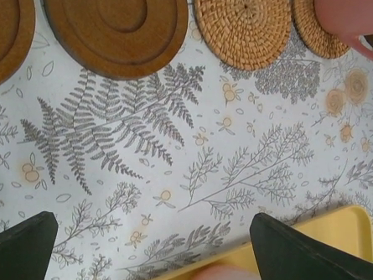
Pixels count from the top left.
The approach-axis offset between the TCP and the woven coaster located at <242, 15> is 8.4 inches.
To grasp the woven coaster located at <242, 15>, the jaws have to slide right.
